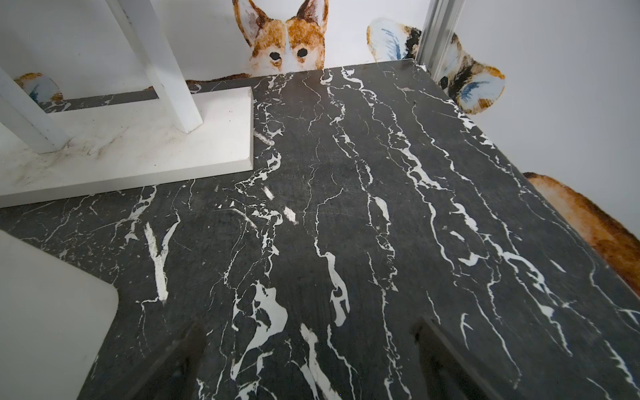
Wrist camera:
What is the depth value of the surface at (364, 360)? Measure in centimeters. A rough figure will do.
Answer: I'd estimate 15cm.
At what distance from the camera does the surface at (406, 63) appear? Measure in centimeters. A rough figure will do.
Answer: Somewhere near 41cm.
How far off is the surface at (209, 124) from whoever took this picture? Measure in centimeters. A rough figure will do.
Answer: I'd estimate 29cm.
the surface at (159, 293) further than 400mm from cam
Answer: Nope
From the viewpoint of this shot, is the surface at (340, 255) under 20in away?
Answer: Yep
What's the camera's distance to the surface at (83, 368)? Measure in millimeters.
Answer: Close to 147mm.
